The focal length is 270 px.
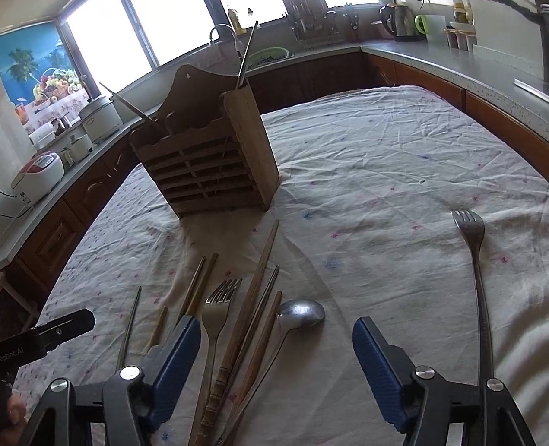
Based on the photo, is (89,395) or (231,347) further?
(231,347)

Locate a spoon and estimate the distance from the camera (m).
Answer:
(300, 314), 0.182 m

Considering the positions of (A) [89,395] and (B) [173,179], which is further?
(B) [173,179]

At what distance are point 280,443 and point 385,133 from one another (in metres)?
0.40

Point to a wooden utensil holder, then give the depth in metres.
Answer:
(209, 161), 0.280 metres

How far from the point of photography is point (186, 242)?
0.31 metres

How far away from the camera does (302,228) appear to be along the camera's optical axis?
0.26 meters

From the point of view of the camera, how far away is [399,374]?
0.07m

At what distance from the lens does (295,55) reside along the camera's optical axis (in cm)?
127.2

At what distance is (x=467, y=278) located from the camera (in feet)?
0.53

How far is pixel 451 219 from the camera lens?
20.7 cm

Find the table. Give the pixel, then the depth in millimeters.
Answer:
[486,135], 288 millimeters

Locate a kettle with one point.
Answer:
(395, 18)

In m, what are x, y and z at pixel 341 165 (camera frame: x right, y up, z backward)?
(0.086, 0.075, -0.329)

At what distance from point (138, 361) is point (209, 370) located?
3.17 inches

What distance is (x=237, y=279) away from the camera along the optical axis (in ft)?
0.78

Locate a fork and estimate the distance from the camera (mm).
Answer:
[218, 308], 201 mm

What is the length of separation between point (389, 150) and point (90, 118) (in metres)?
1.86

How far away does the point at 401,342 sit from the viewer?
146 mm

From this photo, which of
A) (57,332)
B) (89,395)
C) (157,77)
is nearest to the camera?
(89,395)

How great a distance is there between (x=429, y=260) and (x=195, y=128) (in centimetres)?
25.2

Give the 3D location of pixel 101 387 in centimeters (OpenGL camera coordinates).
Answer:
(-5.6, -5.1, -5.9)
